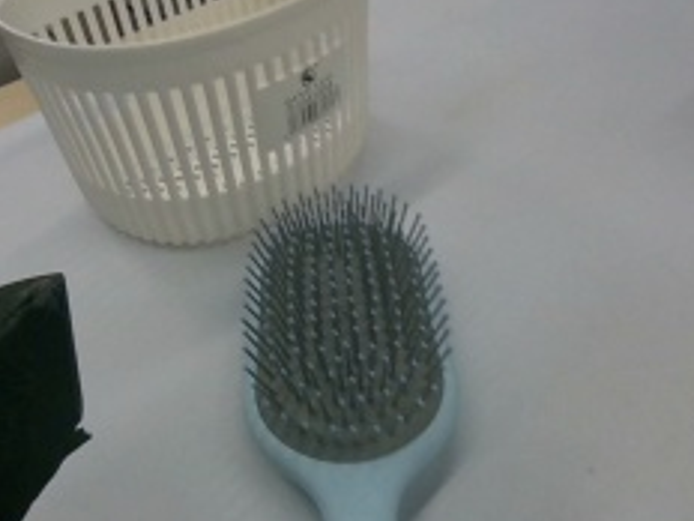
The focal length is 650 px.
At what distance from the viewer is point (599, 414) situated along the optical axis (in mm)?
224

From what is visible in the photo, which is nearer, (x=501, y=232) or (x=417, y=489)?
(x=417, y=489)

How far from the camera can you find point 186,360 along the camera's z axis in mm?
249

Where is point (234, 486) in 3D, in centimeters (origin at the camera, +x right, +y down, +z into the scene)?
(-3.6, 7.3, 21.0)

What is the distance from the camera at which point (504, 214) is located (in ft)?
0.99

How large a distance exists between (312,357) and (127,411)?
74 millimetres

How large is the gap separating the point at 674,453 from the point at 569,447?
0.109ft

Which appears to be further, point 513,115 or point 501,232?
point 513,115

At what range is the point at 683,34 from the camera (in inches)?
16.36

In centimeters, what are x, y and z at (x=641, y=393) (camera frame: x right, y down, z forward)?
(10.3, 4.7, 22.9)

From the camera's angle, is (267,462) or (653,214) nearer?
(267,462)

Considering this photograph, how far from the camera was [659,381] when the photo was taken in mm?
232

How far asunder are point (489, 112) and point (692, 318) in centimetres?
16.5

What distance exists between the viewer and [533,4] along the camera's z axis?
457 millimetres

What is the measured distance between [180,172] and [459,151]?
0.15 metres

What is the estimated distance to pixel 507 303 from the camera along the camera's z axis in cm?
26.2

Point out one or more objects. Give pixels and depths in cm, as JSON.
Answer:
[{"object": "basket", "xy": [192, 100], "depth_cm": 23.0}, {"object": "brush", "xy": [348, 339], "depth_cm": 21.7}]

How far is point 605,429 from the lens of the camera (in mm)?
219
